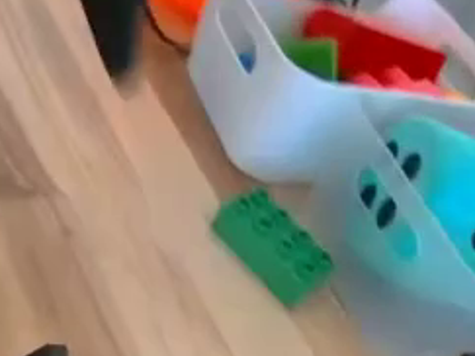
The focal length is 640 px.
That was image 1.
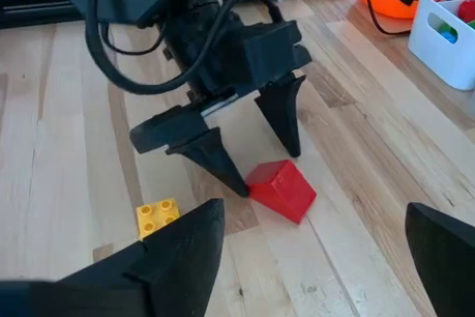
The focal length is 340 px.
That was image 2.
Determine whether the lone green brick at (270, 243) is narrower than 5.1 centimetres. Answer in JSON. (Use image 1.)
{"answer": true}
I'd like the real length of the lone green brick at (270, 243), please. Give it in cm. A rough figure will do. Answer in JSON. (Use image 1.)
{"answer_cm": 7}
